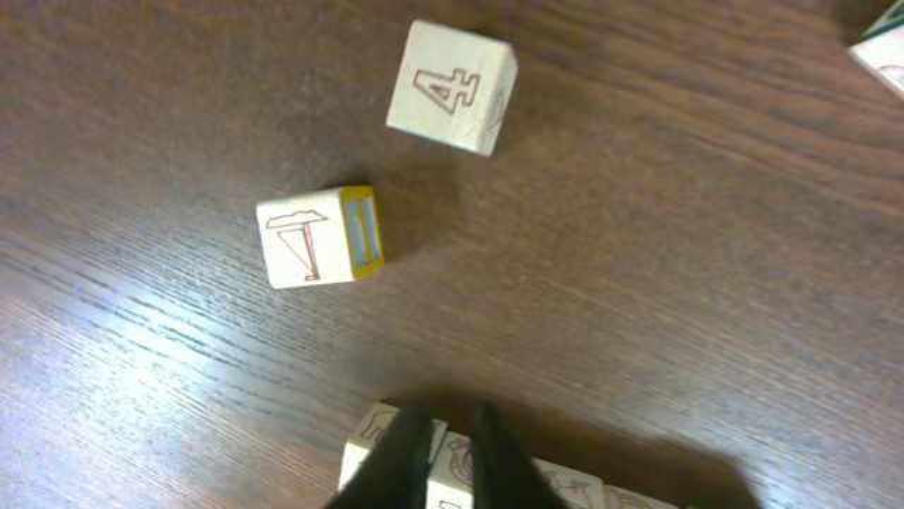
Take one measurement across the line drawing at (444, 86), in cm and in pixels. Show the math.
Actual size ≈ 1.8 cm
Edges: (416, 76), (474, 97)
Apparent size = sqrt((474 - 416)^2 + (97 - 76)^2) = 62 px
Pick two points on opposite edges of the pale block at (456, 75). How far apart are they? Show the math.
Actual size ≈ 3.0 cm
Edges: (438, 140), (469, 32)
Apparent size = sqrt((469 - 438)^2 + (140 - 32)^2) = 112 px
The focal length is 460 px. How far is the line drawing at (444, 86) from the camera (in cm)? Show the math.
Depth = focal length * actual size / apparent size = 460 * 1.8 / 62 = 13.4 cm
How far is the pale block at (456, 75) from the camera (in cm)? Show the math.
Depth = focal length * actual size / apparent size = 460 * 3.0 / 112 = 12.3 cm
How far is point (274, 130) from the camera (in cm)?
17.7
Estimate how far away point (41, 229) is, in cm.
21.1
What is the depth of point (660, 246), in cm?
15.3
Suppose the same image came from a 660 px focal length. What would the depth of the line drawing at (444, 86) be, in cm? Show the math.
Depth = focal length * actual size / apparent size = 660 * 1.8 / 62 = 19.2 cm
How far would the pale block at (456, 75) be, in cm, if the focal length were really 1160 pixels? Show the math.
Depth = focal length * actual size / apparent size = 1160 * 3.0 / 112 = 31.1 cm
